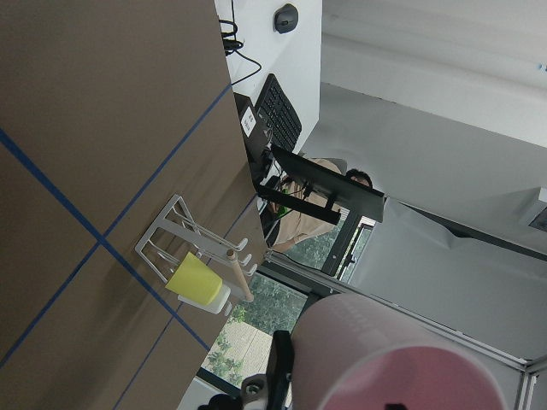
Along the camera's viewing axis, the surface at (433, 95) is 2253 mm out.
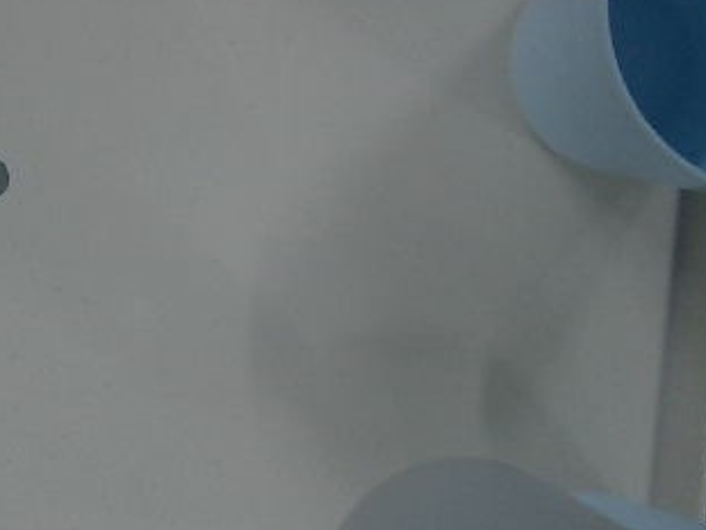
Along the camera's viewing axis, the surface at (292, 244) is 277 mm out.
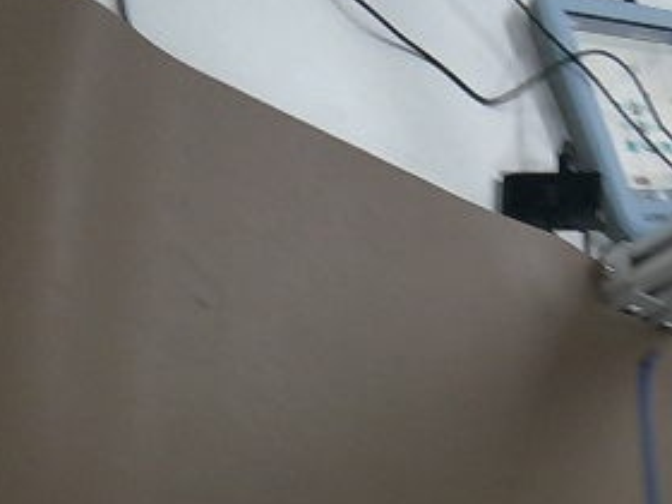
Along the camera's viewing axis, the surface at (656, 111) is 909 mm out.
